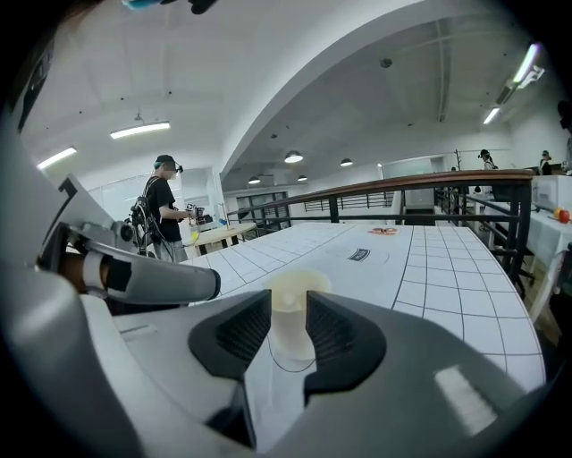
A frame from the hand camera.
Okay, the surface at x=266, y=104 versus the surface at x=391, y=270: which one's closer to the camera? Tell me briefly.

The surface at x=391, y=270, I think.

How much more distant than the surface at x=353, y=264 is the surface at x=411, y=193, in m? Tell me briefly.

The gap is 2.740 m.

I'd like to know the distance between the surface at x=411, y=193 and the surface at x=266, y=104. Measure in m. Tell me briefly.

approx 4.295 m

